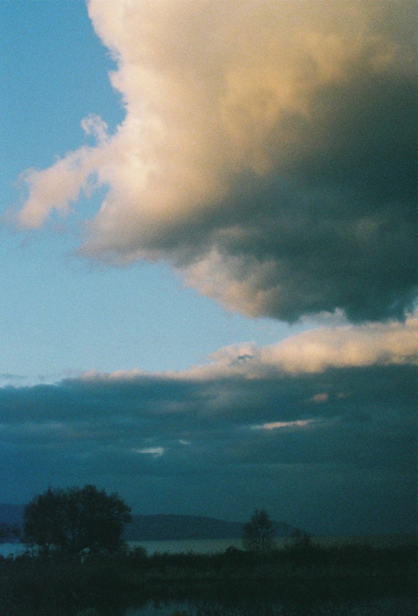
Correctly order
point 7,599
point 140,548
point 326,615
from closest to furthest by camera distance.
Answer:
1. point 326,615
2. point 7,599
3. point 140,548

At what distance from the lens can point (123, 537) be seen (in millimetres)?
73625

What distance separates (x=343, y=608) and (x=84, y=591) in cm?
2015

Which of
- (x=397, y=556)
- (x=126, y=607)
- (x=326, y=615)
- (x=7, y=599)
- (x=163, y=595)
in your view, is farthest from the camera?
(x=397, y=556)

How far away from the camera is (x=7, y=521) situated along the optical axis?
77.2 metres

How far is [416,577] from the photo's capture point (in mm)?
49781

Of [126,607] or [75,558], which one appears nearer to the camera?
[126,607]

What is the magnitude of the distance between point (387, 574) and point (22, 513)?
43.4m

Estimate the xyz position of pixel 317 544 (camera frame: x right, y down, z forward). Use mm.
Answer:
(12624, 27520, 70500)

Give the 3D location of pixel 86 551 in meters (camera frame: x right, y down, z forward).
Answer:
(-14.27, 28.34, 70.31)

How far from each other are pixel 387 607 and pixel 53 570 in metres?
22.1

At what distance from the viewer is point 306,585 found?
47.7 meters

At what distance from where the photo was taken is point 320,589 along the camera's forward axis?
44344 millimetres

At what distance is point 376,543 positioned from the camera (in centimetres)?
6950

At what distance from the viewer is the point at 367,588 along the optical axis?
43906 mm

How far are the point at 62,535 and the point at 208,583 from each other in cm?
2326

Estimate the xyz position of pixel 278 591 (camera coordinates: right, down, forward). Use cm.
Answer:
(502, 2054, 4378)

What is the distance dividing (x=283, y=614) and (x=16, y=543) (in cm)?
5385

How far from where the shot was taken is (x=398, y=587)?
43.7 m

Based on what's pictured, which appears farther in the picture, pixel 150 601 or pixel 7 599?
pixel 150 601

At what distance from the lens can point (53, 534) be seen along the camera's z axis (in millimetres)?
69750

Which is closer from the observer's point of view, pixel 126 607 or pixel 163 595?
pixel 126 607

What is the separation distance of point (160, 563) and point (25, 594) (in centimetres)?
3214
